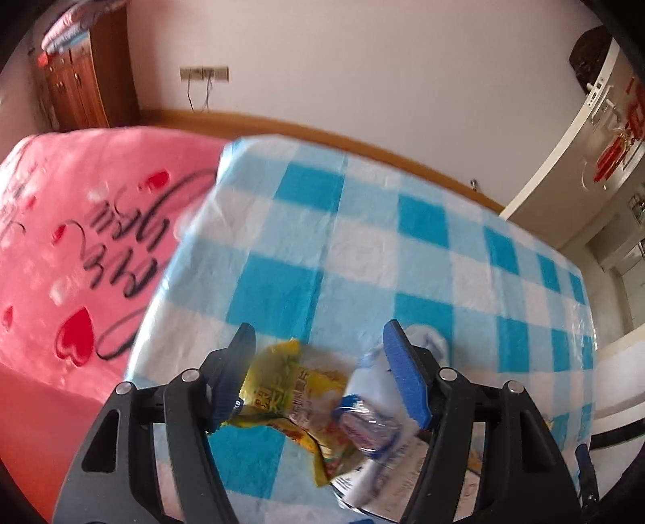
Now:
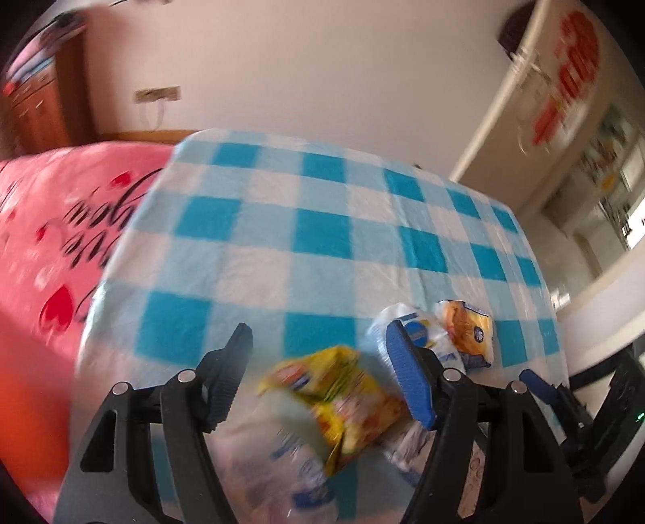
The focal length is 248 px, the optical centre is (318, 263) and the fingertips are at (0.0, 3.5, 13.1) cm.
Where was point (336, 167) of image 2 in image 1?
[439, 221]
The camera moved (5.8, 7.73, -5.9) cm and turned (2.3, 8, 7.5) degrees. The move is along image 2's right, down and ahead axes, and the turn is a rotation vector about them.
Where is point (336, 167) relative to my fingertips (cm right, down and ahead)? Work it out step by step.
Match in image 1: (439, 221)
Lens distortion: too large to triangulate
Estimated depth ≈ 30.1 cm
Right of the camera ≈ 2.2 cm
Down from the camera ≈ -12.4 cm
From the fingertips = (right, down, depth) − fingertips = (2.2, -12.4, 30.1) − (0.0, 3.5, 13.1) = (2.2, -15.9, 17.0) cm
If I closed now, would that point be between the fingertips? no
